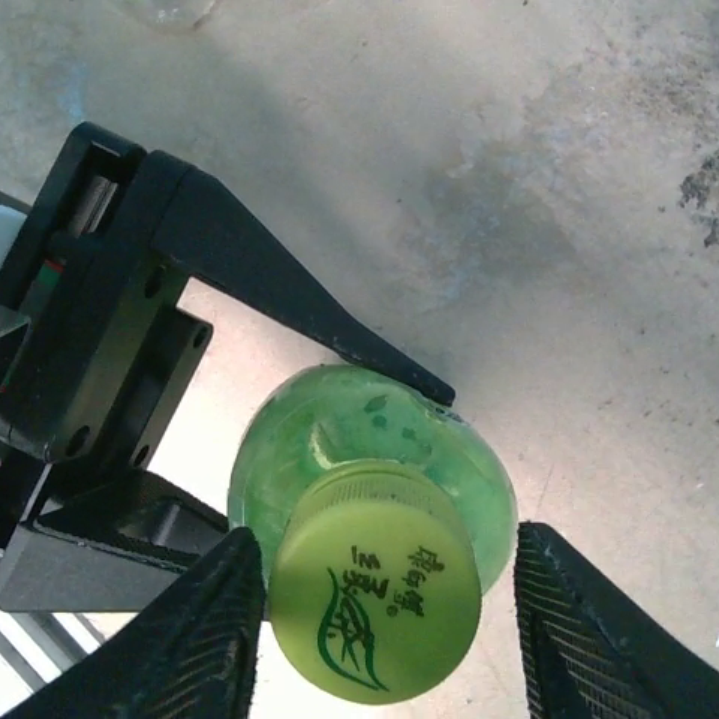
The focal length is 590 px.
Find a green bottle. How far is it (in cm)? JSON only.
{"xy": [378, 505], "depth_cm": 8.3}
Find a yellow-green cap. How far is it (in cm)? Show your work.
Position in the image: (375, 584)
Edges: (270, 582), (478, 582)
Size in the image = 478 - 270 = 208 px
Physical size ≈ 3.0 cm
Distance = focal length * physical size / size in the image = 590 * 3.0 / 208 = 8.5 cm
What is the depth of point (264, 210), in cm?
30.8
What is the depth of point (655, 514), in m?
0.299
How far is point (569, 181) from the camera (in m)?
0.307
